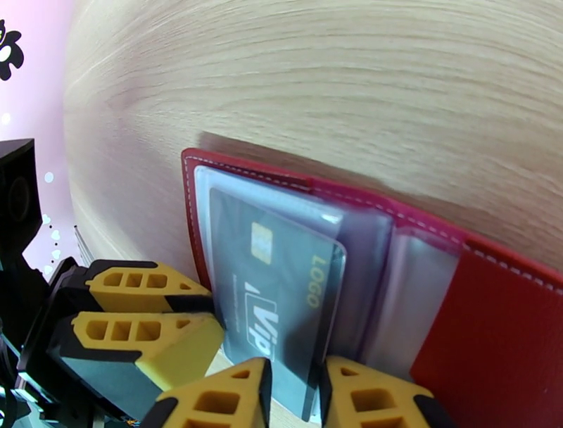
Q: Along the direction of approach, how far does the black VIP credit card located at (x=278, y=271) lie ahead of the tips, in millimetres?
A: 11 millimetres.
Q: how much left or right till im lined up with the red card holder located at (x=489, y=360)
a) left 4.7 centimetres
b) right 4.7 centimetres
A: b
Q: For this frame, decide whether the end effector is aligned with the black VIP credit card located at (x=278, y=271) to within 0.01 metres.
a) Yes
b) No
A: b
